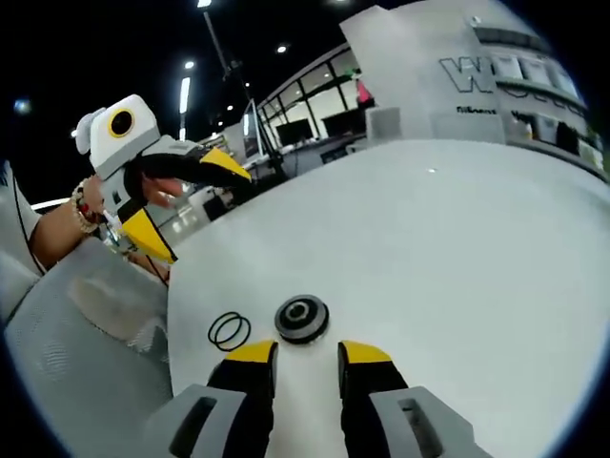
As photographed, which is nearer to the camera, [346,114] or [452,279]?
[452,279]

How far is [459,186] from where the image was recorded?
28.3 centimetres

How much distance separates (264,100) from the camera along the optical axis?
3748 mm

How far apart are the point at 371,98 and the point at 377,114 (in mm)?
802

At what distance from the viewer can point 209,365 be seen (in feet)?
0.470

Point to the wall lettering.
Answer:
(487, 68)

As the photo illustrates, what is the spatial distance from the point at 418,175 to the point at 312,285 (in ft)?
1.198

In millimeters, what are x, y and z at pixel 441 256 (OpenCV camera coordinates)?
(136, 14, 172)

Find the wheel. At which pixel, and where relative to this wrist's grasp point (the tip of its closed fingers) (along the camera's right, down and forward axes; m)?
(302, 319), offset (-0.008, -0.005, 0.015)

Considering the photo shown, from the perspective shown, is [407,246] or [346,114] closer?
[407,246]

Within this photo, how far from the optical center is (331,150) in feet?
6.788

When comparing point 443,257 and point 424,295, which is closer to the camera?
point 424,295

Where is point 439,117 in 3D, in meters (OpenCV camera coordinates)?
(0.735, -0.692, 0.782)

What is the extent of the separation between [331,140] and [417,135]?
1.000 m

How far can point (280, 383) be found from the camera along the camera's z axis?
118mm

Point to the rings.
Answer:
(230, 331)

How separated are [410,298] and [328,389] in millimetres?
97

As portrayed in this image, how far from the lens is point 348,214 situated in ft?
1.049

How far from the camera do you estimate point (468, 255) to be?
15.7 centimetres

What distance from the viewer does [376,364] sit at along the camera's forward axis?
0.075 m
